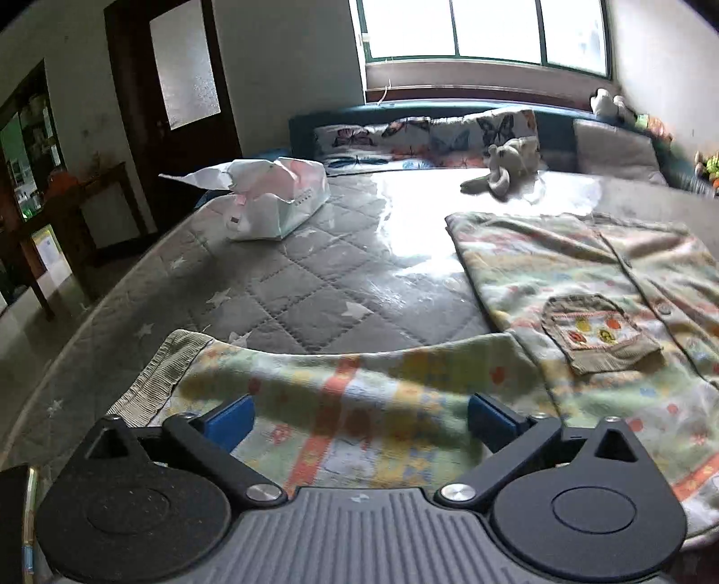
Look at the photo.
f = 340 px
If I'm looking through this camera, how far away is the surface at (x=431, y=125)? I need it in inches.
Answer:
About 55.7 inches.
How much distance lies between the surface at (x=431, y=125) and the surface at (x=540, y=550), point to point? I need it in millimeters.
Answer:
That's roughly 1710 millimeters.
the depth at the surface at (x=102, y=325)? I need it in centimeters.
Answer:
26.9 centimeters.
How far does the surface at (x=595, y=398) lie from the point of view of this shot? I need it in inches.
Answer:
About 5.5 inches from the camera.
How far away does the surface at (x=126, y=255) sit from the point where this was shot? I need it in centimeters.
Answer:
Looks like 223.7 centimeters.
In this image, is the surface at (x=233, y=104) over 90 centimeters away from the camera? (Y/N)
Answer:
Y
